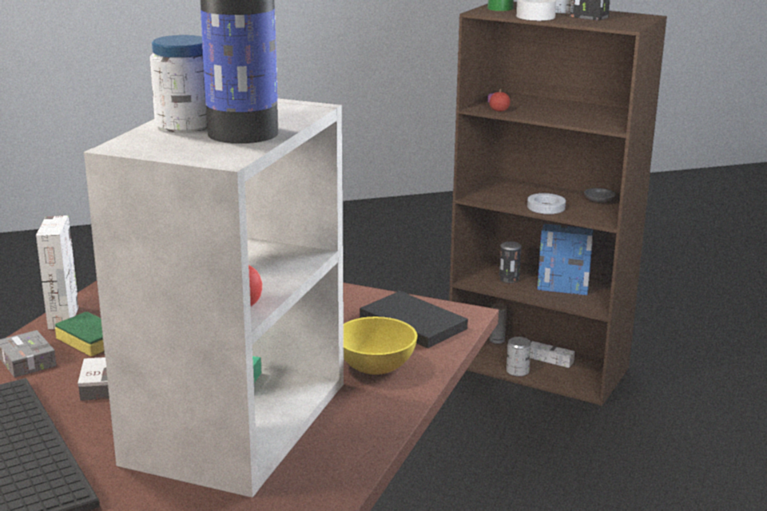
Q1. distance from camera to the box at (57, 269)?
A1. 5.8 ft

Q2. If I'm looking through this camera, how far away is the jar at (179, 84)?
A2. 4.3 ft

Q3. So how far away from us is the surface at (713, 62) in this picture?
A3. 17.5 ft

